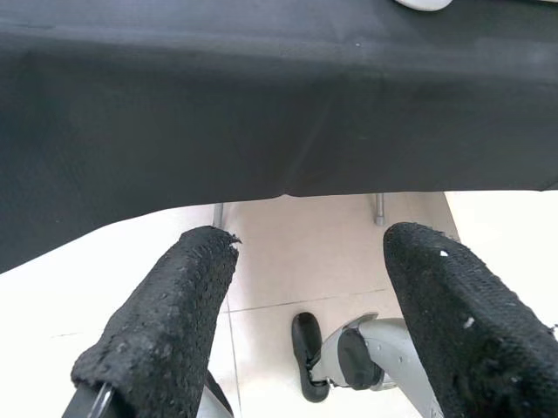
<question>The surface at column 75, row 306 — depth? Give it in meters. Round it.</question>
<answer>0.72 m</answer>
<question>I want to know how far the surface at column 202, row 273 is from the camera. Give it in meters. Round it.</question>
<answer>0.07 m</answer>
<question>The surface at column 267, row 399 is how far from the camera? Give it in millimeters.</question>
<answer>791 mm</answer>
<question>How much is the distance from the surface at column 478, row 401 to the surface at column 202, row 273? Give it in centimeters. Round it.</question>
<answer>6 cm</answer>
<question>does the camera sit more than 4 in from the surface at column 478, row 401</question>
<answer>No</answer>
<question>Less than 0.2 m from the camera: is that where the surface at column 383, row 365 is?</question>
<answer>No</answer>
